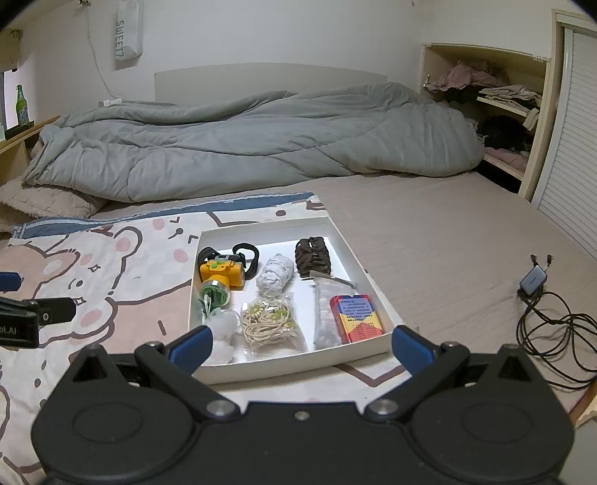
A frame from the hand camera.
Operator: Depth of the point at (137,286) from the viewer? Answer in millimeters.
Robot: 462 millimeters.
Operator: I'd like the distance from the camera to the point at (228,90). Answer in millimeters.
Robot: 1081 millimeters.
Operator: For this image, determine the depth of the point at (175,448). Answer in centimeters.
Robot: 3.9 centimeters.
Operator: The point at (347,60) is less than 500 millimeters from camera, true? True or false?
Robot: False.
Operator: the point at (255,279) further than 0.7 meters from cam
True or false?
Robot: False.
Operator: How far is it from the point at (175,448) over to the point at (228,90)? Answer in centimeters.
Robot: 136.3 centimeters.
